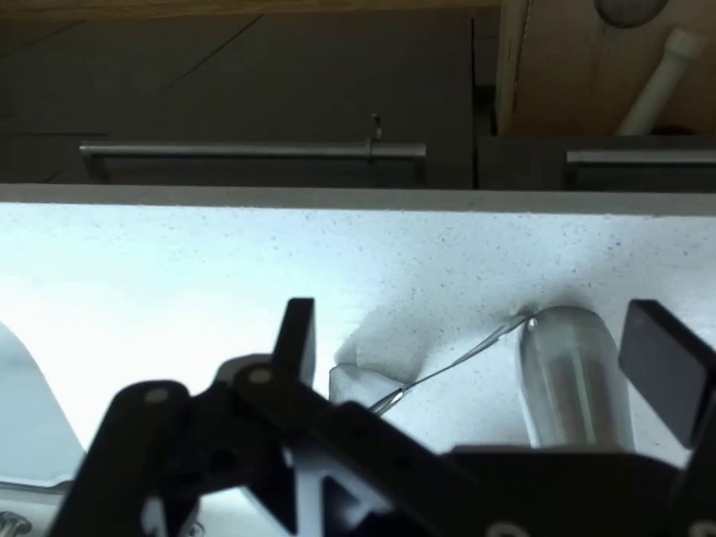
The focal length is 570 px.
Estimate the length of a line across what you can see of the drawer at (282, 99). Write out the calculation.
Physical size ~ 40.3 cm
Edges: (158, 99), (471, 99)
Apparent size = 471 - 158 = 313 px
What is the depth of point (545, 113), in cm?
70.1
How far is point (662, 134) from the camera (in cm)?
68.1
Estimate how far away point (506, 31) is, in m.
0.640
